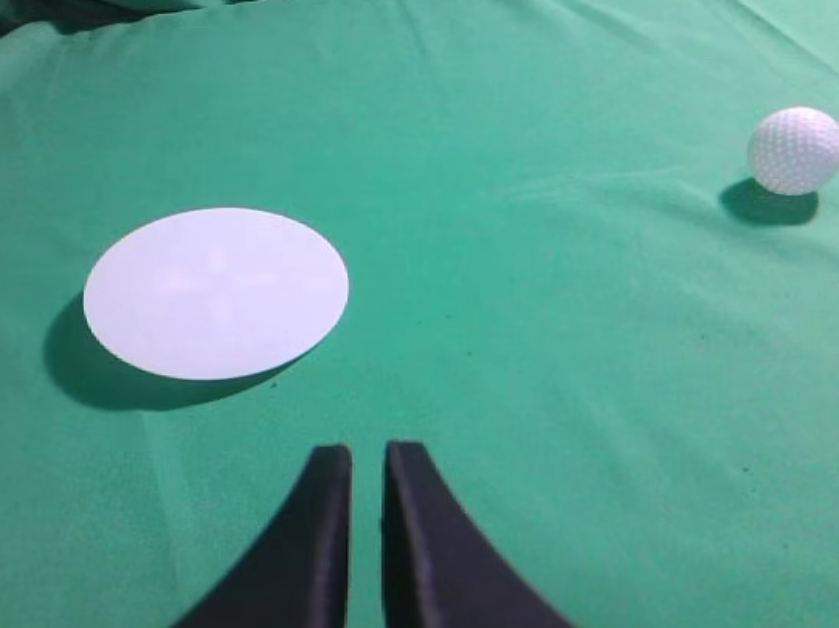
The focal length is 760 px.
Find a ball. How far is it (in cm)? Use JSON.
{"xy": [799, 144], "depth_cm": 34.2}
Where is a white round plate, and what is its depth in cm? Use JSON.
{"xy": [210, 295], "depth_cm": 34.6}
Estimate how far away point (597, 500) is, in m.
0.25
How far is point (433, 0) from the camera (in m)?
0.61
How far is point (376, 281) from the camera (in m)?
0.35
